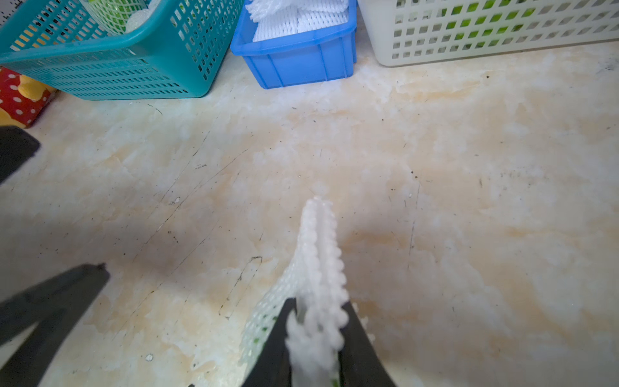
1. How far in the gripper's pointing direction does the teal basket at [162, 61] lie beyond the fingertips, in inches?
Along the tool axis, the teal basket at [162, 61] sits beyond the tool tip by 8 in.
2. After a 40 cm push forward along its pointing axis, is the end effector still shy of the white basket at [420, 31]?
Nope.
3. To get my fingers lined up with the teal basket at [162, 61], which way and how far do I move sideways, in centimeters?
The lateral move that lines the hand up with the teal basket at [162, 61] is 17 cm left.
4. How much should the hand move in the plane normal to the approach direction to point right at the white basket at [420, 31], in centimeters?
Aligning the claw with the white basket at [420, 31] in the gripper frame takes 10 cm right and 12 cm up.
